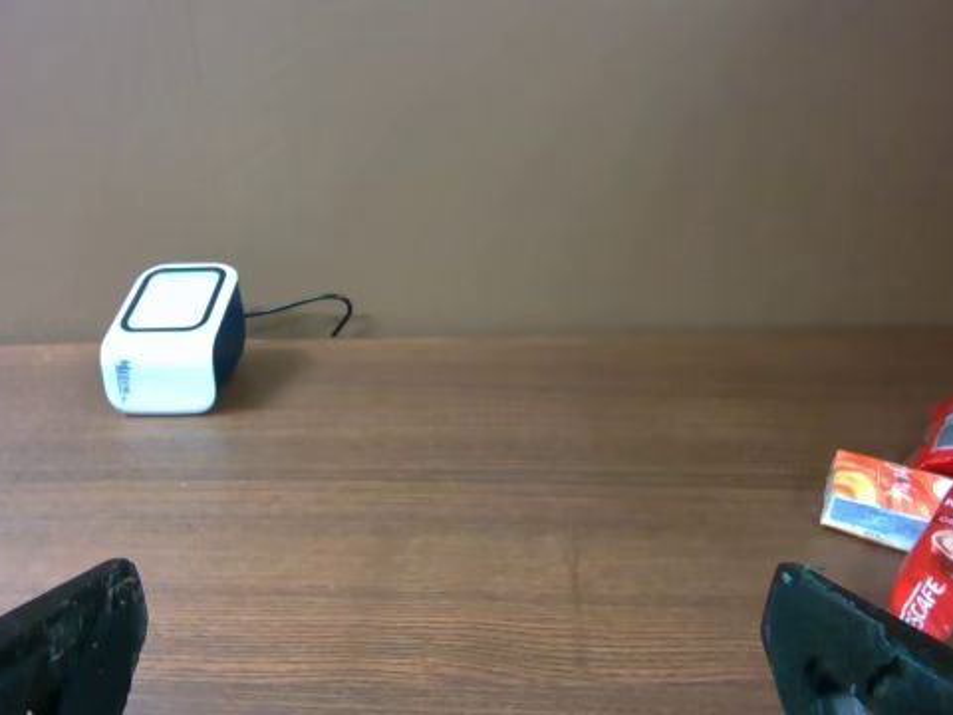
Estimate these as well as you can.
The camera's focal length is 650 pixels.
What advance is still needed to bring the fingertips level with the orange packet @ (890, 495)? A rough figure will do.
0.22 m
What's the fingertip-to-target distance if the target is the red stick pack @ (948, 557)? A rough figure will do.
0.34 m
teleop check: sideways distance from claw to the orange packet @ (890, 495)? A rough figure will do.
right by 0.24 m
